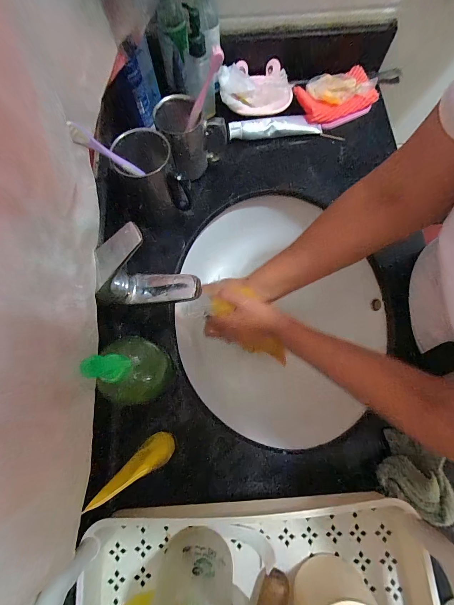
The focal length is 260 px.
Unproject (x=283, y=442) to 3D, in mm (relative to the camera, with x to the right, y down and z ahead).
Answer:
(91, 223, 423)

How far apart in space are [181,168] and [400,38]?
1.634 ft

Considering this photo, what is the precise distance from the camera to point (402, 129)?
664 millimetres

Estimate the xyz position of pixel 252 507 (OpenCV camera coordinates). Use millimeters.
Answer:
(28, 233, 300)

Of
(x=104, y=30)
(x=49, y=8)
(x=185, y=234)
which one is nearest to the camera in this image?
(x=49, y=8)

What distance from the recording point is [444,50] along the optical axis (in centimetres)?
53.8

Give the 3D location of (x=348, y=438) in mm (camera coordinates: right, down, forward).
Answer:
(172, 193, 373)

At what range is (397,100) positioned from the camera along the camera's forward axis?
2.011ft

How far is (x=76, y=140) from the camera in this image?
12.65 inches

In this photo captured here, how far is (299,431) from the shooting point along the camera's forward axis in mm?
433

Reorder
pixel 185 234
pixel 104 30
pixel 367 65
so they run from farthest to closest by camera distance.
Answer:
pixel 367 65, pixel 185 234, pixel 104 30

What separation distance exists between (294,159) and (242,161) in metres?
0.10

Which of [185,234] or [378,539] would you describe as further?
[185,234]

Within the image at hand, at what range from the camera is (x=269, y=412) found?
0.46 metres

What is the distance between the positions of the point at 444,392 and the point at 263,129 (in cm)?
50.8

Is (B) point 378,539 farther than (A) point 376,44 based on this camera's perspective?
No

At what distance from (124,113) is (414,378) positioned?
58.1cm

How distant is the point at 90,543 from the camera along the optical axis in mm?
269

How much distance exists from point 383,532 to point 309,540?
0.279 ft

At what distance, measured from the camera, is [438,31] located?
0.51 m

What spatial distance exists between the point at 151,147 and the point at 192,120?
76 mm

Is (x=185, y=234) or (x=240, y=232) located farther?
(x=240, y=232)

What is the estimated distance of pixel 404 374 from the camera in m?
0.32
